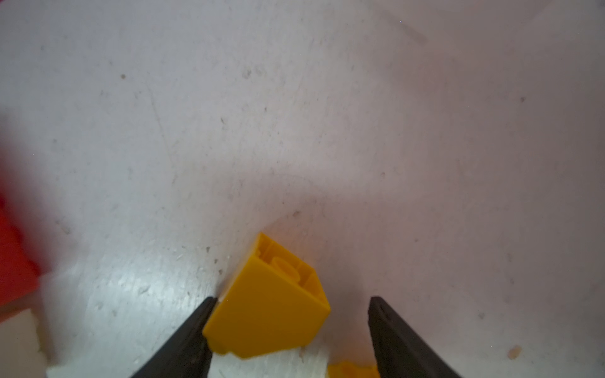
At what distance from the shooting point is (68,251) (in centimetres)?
9.3

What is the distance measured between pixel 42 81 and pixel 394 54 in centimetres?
15.3

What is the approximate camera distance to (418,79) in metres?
0.100

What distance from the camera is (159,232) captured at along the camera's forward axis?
0.312 feet

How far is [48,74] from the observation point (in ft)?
0.288

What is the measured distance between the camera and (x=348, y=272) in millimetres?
103

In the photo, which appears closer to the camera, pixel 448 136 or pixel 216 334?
pixel 216 334

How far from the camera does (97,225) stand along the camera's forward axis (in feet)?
0.304

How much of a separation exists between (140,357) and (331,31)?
166 mm

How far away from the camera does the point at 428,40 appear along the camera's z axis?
99mm

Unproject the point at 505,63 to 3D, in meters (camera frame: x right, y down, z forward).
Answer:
(0.104, -0.056, 0.102)

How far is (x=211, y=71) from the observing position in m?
0.092

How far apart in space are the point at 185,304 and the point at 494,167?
0.162m

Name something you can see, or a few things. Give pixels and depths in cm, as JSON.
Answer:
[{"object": "yellow brick", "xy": [268, 304], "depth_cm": 7.1}]

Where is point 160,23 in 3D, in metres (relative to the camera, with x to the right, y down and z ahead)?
(-0.055, -0.066, 0.090)

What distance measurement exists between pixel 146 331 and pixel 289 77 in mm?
127
